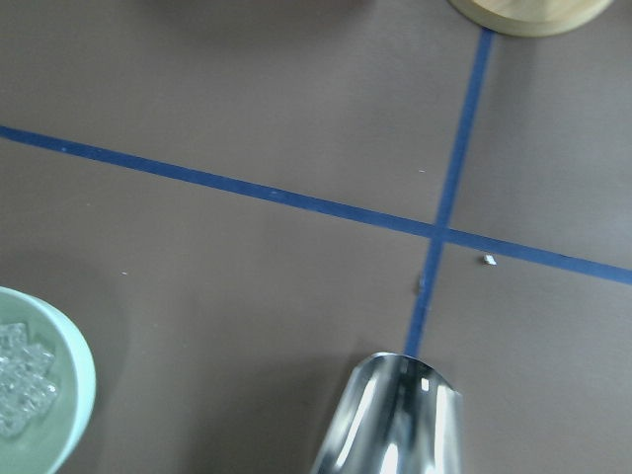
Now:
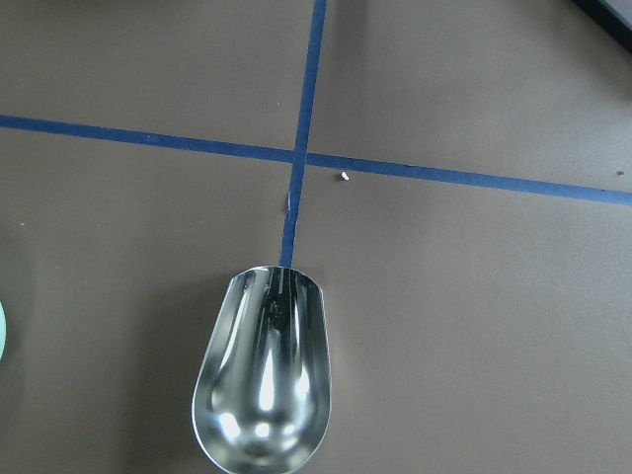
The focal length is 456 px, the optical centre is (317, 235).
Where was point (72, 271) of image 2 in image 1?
[172, 331]
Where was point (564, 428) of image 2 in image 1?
out of view
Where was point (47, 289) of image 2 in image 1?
[143, 349]
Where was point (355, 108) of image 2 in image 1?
[508, 184]
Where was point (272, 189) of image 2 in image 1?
[404, 265]
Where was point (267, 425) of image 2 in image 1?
out of view
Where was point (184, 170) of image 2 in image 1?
[308, 233]
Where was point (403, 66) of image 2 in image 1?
[565, 143]
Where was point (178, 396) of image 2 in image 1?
out of view
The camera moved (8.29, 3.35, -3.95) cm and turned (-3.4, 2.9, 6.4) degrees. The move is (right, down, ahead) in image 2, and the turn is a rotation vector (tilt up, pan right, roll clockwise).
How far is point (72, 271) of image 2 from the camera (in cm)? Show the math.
Match in image 1: (172, 331)
Lens distortion: small
Corrected for the turn = (172, 331) rotated by (3.4, -2.9, -6.4) degrees = (158, 321)
Parallax in x = 158 - 72 = 86 px
Pixels from centre = 158 - 317 = -159 px
Depth = (focal length × move right - pixels from centre × move ahead) / parallax = (456 × 8.29 - (-159) × (-3.95)) / 86 = (3780.24 - 628.05) / 86 = 3152.19 / 86 = 36.7 cm
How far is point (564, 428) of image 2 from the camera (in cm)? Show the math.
Match in image 1: out of view, so can't triangulate
Depth ≈ 36.0 cm
